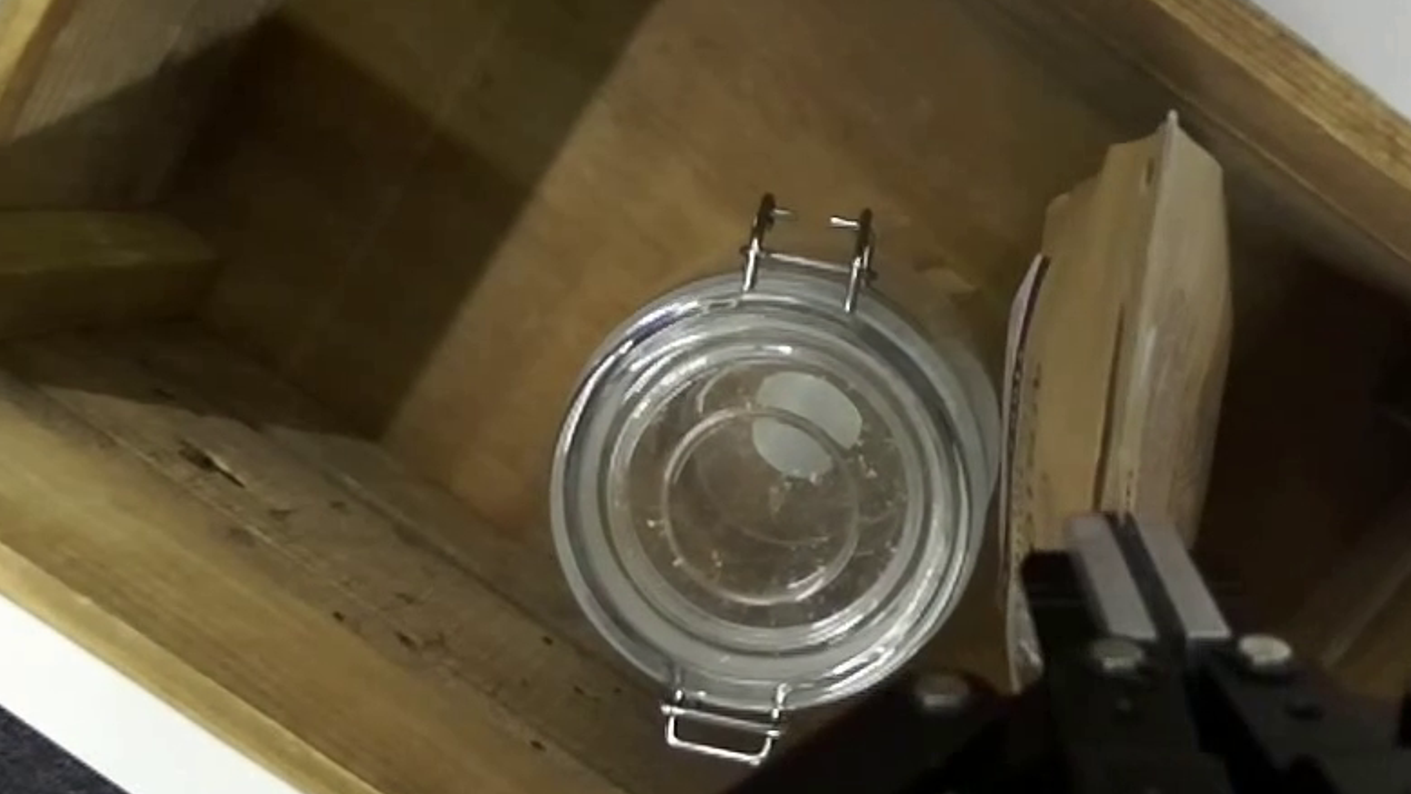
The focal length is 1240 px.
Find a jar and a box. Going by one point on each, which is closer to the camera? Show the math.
Jar: at (777, 441), depth ≈ 26.0 cm
Box: at (424, 46), depth ≈ 34.8 cm
Compare the depths: 26.0 < 34.8
Closer: jar
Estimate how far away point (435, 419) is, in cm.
36.7
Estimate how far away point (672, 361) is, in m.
0.261
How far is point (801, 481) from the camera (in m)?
0.262
